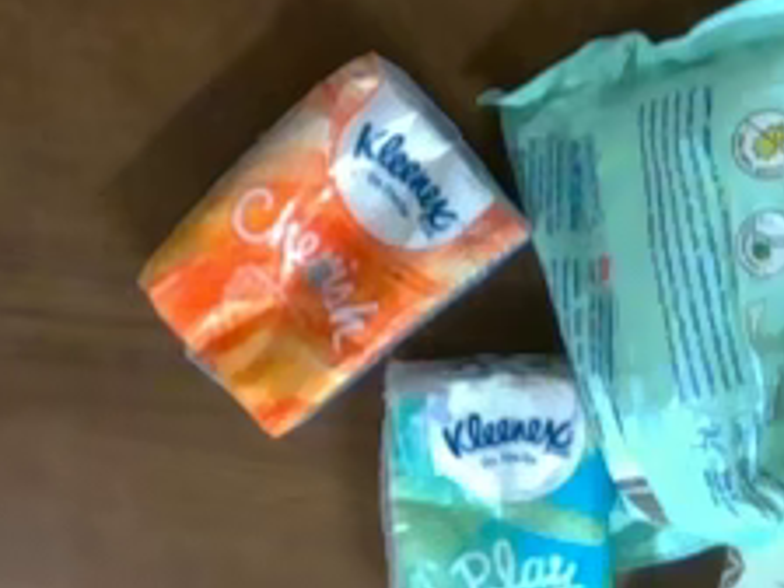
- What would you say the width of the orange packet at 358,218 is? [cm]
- ~5.2 centimeters
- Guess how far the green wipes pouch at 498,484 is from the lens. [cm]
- ~25.3 centimeters
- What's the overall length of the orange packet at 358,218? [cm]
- ~7.7 centimeters
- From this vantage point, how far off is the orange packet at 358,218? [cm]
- ~24.9 centimeters
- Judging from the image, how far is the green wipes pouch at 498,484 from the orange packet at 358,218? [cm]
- ~6.6 centimeters
